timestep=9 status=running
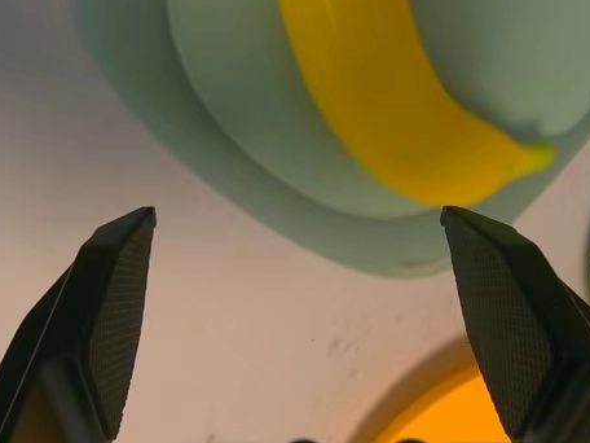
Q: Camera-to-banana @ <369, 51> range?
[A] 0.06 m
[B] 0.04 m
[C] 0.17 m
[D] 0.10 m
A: [C] 0.17 m
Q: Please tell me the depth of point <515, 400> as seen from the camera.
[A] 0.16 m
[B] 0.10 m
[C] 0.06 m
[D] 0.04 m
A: [B] 0.10 m
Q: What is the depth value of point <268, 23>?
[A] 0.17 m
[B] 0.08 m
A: [A] 0.17 m
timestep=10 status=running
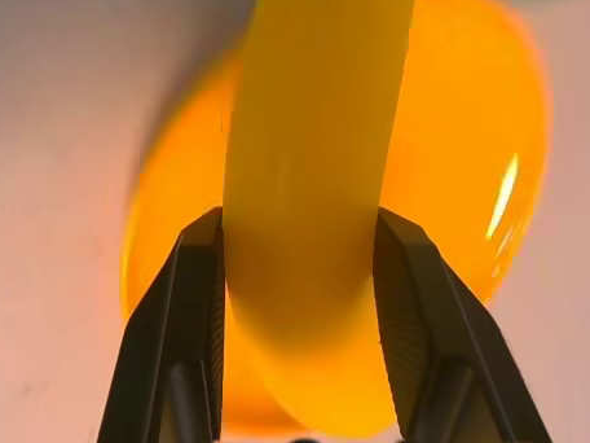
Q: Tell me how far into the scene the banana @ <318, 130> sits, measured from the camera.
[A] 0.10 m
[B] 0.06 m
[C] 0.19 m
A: [A] 0.10 m
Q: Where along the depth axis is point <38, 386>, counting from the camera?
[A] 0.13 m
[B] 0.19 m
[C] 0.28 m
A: [B] 0.19 m
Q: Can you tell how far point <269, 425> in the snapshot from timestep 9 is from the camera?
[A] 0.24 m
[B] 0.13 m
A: [A] 0.24 m
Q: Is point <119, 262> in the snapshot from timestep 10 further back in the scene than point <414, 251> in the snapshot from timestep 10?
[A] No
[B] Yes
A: [B] Yes
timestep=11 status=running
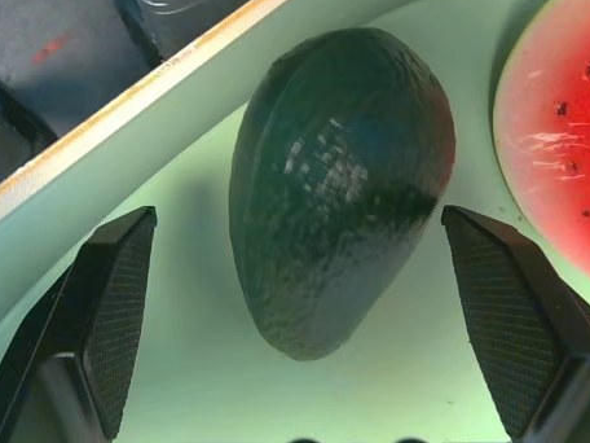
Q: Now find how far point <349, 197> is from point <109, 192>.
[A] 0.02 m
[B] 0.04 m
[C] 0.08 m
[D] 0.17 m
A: [C] 0.08 m
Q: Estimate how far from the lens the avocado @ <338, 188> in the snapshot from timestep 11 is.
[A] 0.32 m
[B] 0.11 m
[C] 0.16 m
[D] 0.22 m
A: [B] 0.11 m
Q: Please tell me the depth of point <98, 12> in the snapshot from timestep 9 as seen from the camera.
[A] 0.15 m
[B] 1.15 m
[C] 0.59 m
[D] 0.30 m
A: [A] 0.15 m
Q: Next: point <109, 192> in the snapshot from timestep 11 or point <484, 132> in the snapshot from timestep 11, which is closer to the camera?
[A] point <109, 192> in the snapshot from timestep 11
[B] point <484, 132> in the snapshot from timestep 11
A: [A] point <109, 192> in the snapshot from timestep 11
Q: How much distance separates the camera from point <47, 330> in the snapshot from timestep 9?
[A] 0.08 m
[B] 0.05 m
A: [A] 0.08 m
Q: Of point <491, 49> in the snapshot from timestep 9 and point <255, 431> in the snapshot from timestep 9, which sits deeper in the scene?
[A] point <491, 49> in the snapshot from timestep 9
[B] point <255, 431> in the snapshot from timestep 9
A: [B] point <255, 431> in the snapshot from timestep 9
